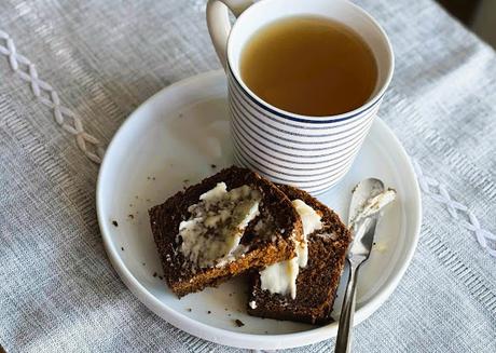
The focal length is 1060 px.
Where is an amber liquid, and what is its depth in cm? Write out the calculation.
Position in the image: (310, 66)
Edge pixels: (242, 56), (376, 76)
Span in pixels = sqrt((376 - 242)^2 + (76 - 56)^2) = 135 px
Actual span ≈ 8.1 cm
Distance from the camera = focal length * actual span / span in pixels = 1060 * 8.1 / 135 = 63.6 cm
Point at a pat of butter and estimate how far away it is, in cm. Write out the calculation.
Position in the image: (291, 267)
Edge pixels: (275, 293), (313, 208)
Span in pixels = sqrt((313 - 275)^2 + (293 - 208)^2) = 93 px
Actual span ≈ 5.1 cm
Distance from the camera = focal length * actual span / span in pixels = 1060 * 5.1 / 93 = 58.1 cm
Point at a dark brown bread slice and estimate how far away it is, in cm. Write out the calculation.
Position in the image: (251, 236)
Edge pixels: (159, 250), (295, 212)
Span in pixels = sqrt((295 - 159)^2 + (250 - 212)^2) = 141 px
Actual span ≈ 7.9 cm
Distance from the camera = focal length * actual span / span in pixels = 1060 * 7.9 / 141 = 59.4 cm
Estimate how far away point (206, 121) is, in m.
0.681
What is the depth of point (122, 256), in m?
0.607
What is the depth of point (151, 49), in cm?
73.1
